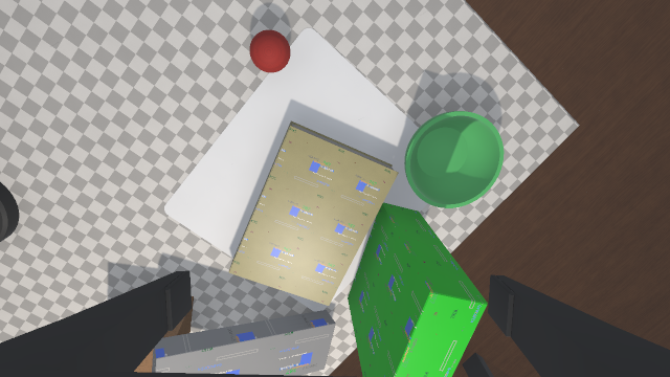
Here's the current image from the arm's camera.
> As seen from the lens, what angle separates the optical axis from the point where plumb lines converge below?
roughly 20°
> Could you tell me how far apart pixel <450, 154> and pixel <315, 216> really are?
roughly 172 mm
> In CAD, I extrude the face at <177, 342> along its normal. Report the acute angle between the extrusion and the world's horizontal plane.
roughly 0°
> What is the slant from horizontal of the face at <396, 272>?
roughly 90°
